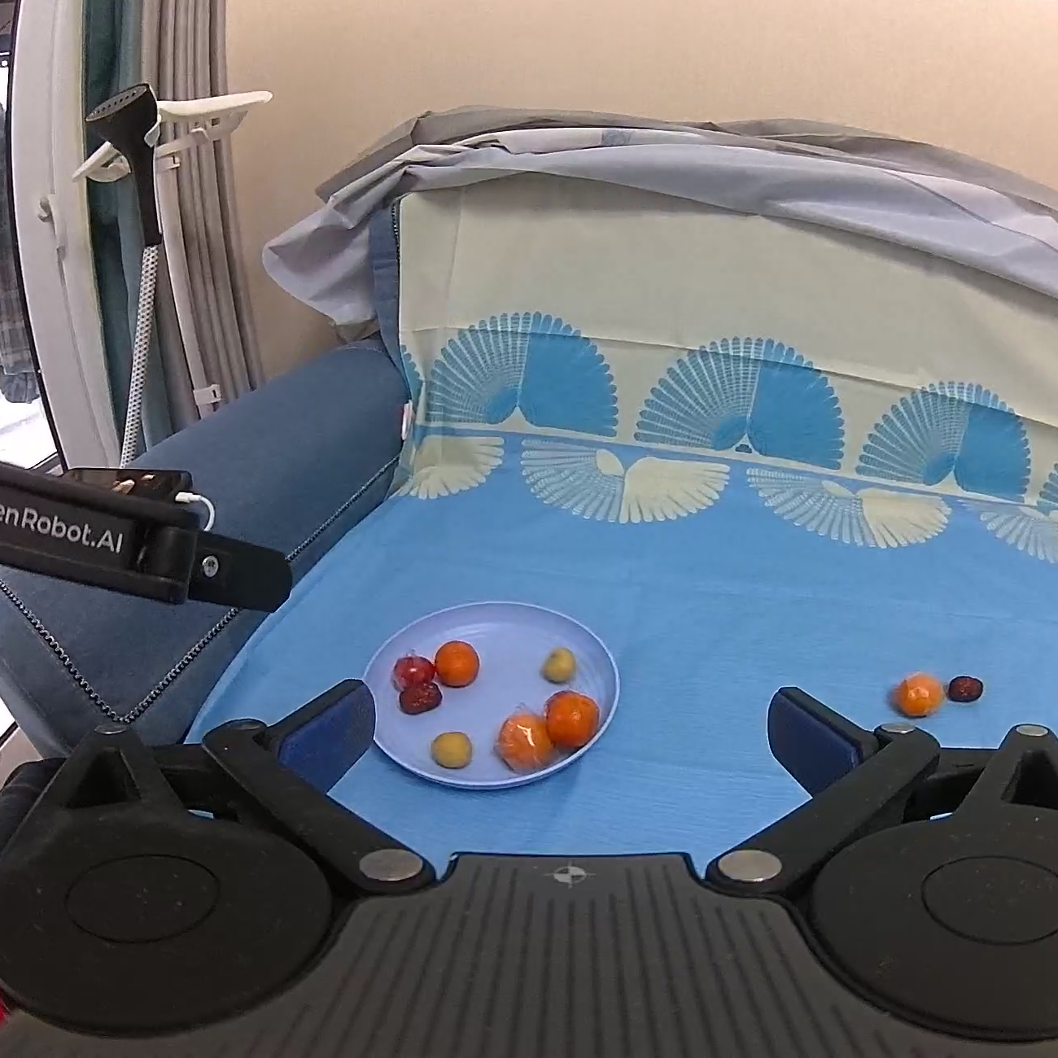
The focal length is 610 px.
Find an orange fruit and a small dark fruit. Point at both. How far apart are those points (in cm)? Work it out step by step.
Orange fruit: at (570, 714), depth ≈ 40.1 cm
Small dark fruit: at (964, 688), depth ≈ 42.7 cm
Difference in the image plane ≈ 33.1 cm
Depth difference = 42.7 - 40.1 = 2.6 cm
Distance = √(difference in the image plane² + depth difference²) = √(33.1² + 2.6²) = 33.2 cm
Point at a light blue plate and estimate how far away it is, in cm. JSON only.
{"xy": [511, 637], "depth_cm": 52.3}
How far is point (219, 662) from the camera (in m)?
0.46
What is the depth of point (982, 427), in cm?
68.5
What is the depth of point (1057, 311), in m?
0.60
